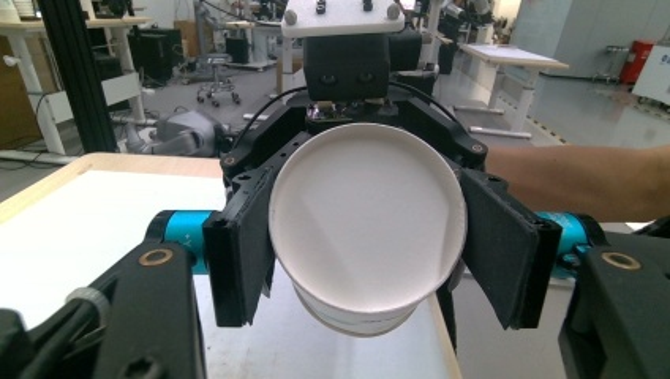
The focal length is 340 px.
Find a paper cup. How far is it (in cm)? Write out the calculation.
Pixel: (368, 204)
Opposite edges: (295, 153), (432, 290)
Span in pixels = sqrt((432 - 295)**2 + (290 - 153)**2) = 194 px
Real span ~ 4.8 cm
Distance from the camera = focal length * real span / span in pixels = 340 * 4.8 / 194 = 8.4 cm
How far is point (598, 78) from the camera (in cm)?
512.6
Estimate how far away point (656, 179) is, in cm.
28.2
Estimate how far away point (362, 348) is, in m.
0.295
